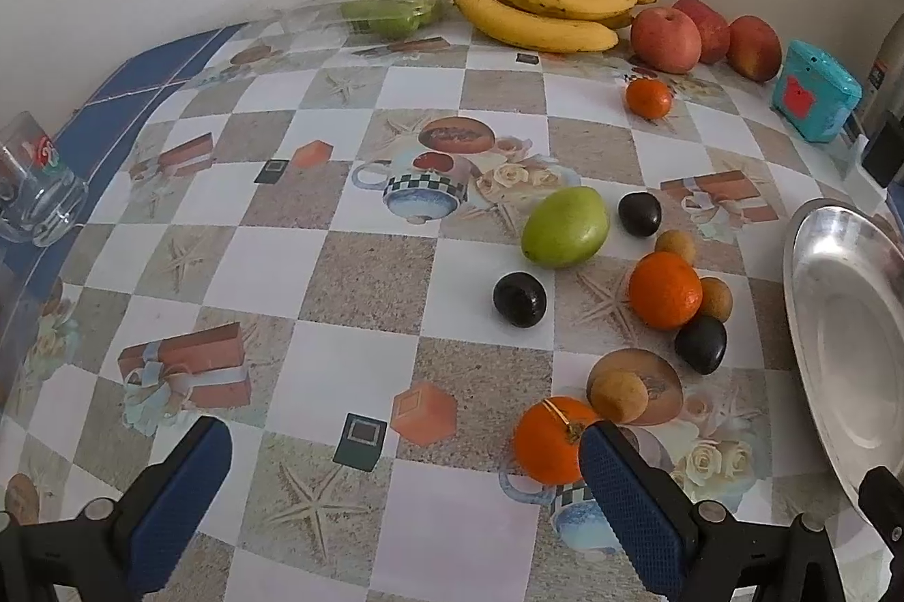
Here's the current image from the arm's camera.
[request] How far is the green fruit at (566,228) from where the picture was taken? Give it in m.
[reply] That's 0.193 metres.
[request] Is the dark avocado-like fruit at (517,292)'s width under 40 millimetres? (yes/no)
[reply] Yes.
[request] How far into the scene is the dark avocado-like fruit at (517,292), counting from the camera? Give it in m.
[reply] It's about 0.191 metres away.
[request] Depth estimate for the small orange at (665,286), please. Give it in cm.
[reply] Approximately 17.1 centimetres.
